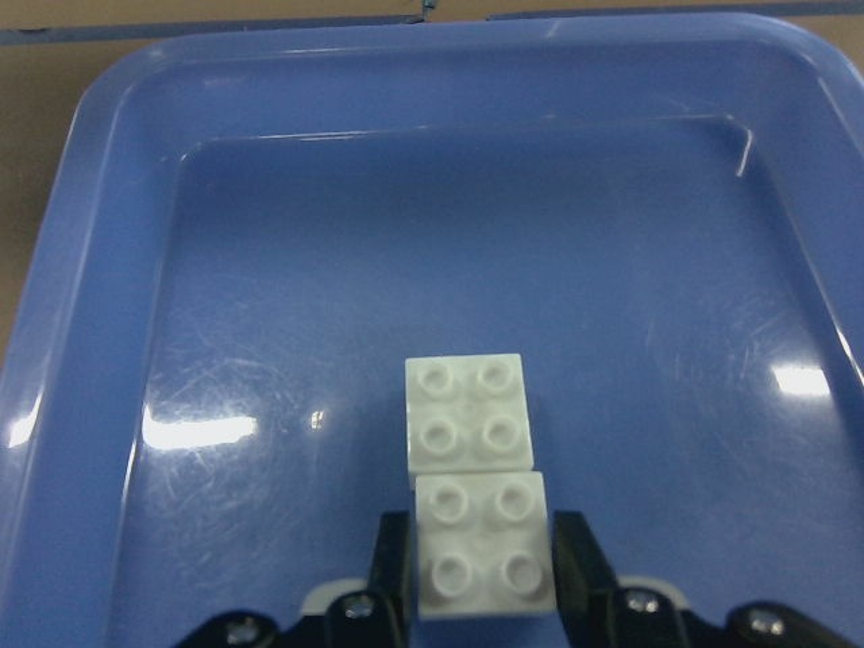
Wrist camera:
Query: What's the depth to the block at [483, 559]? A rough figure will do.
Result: 14 centimeters
